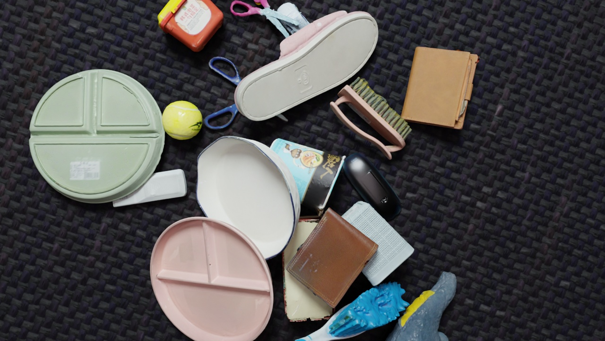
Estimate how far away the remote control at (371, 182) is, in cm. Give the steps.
Opposite edges: (348, 156), (396, 217)
True size parallel to the image plane ≈ 13.6 cm
Size in the image = √((396 - 348)² + (217 - 156)²) = 78 px
Focal length ≈ 430 px
Depth = focal length × true size / size in the image = 430 × 13.6 / 78 = 75.0 cm
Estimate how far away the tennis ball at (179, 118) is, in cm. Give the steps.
Opposite edges: (161, 120), (202, 120)
True size parallel to the image plane ≈ 6.8 cm
Size in the image = 202 - 161 = 41 px
Depth = focal length × true size / size in the image = 430 × 6.8 / 41 = 71.3 cm
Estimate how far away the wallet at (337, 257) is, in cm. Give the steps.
Opposite edges: (354, 226), (308, 288)
True size parallel to the image plane ≈ 12.1 cm
Size in the image = √((354 - 308)² + (288 - 226)²) = 77 px
Depth = focal length × true size / size in the image = 430 × 12.1 / 77 = 67.6 cm
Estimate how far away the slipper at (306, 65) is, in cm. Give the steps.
Opposite edges: (234, 103), (377, 25)
True size parallel to the image plane ≈ 27.1 cm
Size in the image = √((377 - 234)² + (103 - 25)²) = 163 px
Depth = focal length × true size / size in the image = 430 × 27.1 / 163 = 71.5 cm
